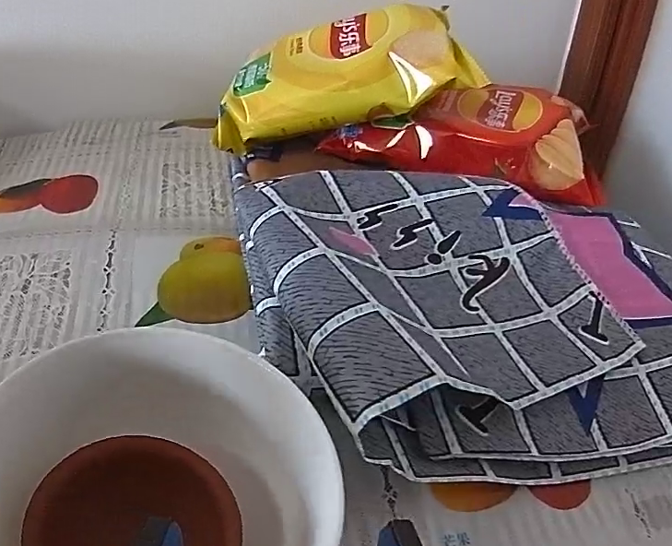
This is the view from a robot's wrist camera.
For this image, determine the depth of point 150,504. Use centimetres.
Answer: It's 16.6 cm away.
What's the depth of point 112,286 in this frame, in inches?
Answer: I'd say 11.7 in.
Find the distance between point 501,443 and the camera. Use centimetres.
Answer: 22.0 cm.
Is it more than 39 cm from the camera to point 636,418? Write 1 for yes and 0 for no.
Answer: 0
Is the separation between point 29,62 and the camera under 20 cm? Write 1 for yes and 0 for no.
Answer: 0
